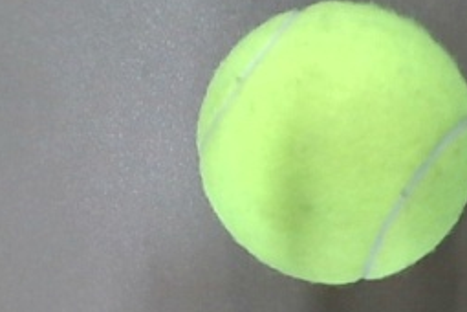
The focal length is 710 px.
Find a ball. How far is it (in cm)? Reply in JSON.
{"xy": [337, 140], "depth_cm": 15.1}
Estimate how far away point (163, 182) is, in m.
0.199
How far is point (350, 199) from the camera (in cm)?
15.4
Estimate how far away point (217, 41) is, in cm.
19.3
